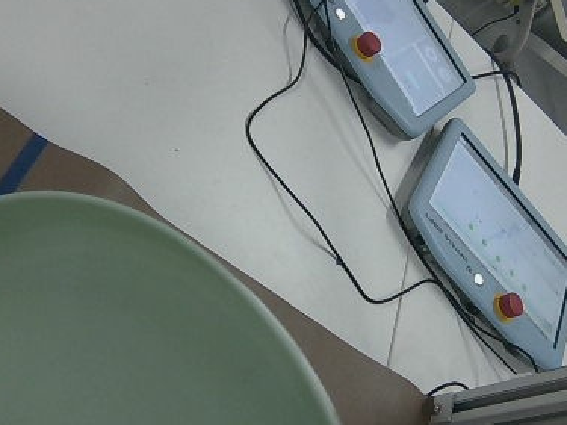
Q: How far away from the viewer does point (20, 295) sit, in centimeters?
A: 22.7 centimetres
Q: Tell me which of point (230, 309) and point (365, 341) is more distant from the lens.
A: Point (365, 341)
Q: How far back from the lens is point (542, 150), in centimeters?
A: 113.7 centimetres
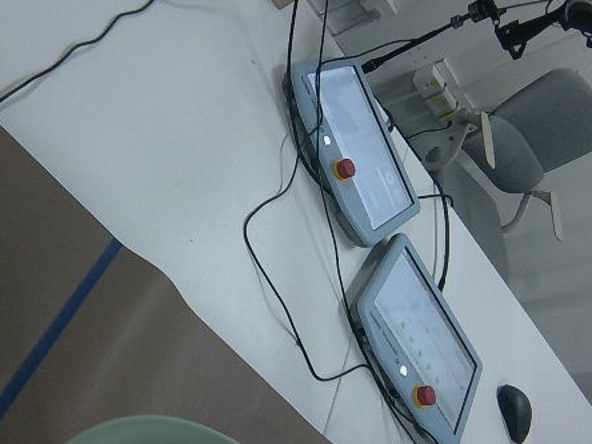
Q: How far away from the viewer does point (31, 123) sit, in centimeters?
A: 58.6 centimetres
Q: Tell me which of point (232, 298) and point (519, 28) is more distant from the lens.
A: Point (519, 28)
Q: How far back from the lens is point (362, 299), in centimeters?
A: 89.4 centimetres
